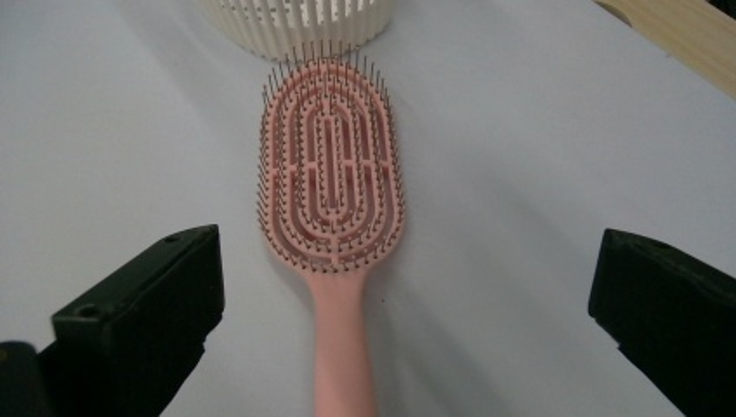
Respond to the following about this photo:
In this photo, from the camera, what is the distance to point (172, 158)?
0.206m

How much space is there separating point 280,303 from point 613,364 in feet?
0.511

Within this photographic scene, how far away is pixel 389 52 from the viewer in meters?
0.234

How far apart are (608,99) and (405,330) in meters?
0.182

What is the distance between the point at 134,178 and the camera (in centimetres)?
20.1

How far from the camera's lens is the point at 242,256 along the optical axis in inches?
7.35

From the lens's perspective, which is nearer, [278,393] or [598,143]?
[278,393]

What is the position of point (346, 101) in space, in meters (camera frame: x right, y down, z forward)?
(-0.011, -0.057, 0.203)

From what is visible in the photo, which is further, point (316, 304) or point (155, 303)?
point (316, 304)

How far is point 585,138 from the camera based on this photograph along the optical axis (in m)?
0.214

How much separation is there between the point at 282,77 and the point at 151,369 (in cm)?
19.4

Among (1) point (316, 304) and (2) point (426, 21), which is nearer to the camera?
(1) point (316, 304)

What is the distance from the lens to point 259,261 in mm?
186

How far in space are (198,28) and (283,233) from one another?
0.506 feet

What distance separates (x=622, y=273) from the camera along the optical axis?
0.080 m

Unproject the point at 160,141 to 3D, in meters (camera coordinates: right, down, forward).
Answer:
(-0.115, -0.037, 0.209)

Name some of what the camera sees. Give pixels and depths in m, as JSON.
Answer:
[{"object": "hairbrush", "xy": [332, 204], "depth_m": 0.186}]

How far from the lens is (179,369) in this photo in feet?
0.229
